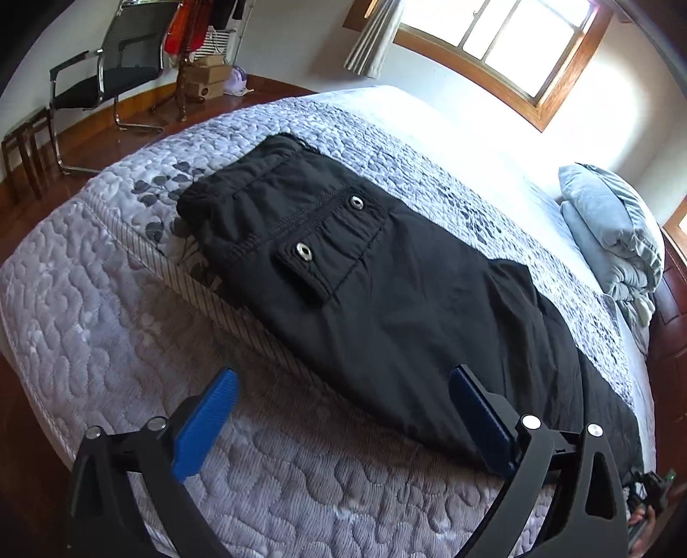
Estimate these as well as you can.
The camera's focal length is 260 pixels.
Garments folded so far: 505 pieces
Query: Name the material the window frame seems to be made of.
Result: Wood
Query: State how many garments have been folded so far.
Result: So far, 505 pieces have been folded.
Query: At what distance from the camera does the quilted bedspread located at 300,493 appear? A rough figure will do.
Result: Approximately 125 millimetres
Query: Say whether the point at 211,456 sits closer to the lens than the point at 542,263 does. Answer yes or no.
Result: Yes
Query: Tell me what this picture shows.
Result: A dark garment lies spread on a quilted bed in a bedroom, with gripper jaws in the foreground and a chair and window in the background.
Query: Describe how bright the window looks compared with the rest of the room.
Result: Much brighter, nearly washed out
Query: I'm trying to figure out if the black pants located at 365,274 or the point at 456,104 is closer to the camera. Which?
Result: The black pants located at 365,274
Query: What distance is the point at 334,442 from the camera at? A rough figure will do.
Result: Approximately 155 millimetres
